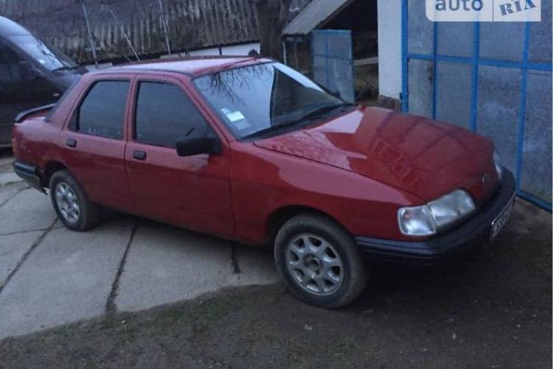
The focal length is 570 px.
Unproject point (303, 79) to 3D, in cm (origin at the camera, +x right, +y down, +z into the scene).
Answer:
(23, -93, 501)

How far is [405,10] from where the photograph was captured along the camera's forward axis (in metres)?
6.63

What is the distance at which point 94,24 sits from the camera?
21.5 meters

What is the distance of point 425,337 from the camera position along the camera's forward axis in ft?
11.2

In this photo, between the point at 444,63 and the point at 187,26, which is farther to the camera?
the point at 187,26

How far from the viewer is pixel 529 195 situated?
513 cm

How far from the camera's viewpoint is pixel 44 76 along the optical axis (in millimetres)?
10281

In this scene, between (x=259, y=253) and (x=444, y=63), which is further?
(x=444, y=63)

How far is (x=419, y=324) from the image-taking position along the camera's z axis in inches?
141

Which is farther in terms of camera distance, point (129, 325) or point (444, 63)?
point (444, 63)

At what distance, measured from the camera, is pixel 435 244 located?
3.28m

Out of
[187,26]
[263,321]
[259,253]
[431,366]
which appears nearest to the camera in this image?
[431,366]

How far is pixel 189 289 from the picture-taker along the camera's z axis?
4352 mm

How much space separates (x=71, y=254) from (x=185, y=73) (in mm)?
2064

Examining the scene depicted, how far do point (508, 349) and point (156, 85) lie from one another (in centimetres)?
323

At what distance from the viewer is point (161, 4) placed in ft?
70.0

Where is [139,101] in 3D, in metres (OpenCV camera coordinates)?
(-1.14, -0.70, 4.76)

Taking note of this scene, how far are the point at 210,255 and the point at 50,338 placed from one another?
147 cm

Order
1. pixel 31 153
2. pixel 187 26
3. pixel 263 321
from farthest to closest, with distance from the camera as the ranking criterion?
pixel 187 26, pixel 31 153, pixel 263 321

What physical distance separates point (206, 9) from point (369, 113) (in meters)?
18.3

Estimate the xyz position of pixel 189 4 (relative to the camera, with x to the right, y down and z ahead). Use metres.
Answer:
(-3.31, -6.88, 21.78)

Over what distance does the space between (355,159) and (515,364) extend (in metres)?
1.49

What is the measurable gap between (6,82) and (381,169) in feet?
29.2
